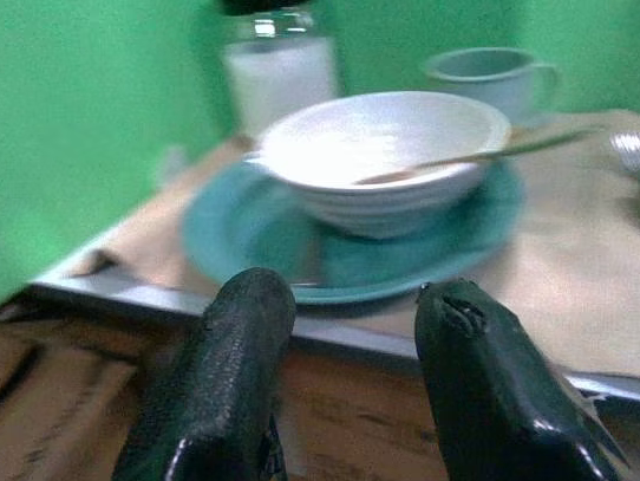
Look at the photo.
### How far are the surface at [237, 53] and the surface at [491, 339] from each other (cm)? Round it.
43 cm

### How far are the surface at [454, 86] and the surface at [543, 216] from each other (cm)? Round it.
12 cm

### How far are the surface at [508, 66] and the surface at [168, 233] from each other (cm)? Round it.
30 cm

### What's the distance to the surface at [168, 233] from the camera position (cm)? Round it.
37 cm

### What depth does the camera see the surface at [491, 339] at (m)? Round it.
0.07 m

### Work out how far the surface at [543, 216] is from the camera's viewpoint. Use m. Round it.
0.34 m

